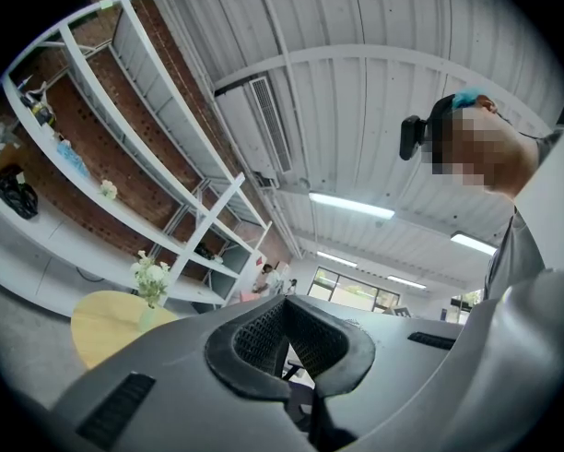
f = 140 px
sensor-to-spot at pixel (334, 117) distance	1.2 metres
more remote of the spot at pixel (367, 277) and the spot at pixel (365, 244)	the spot at pixel (367, 277)
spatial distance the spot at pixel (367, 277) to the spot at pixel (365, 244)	2.6 metres
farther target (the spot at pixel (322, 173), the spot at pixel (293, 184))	the spot at pixel (293, 184)
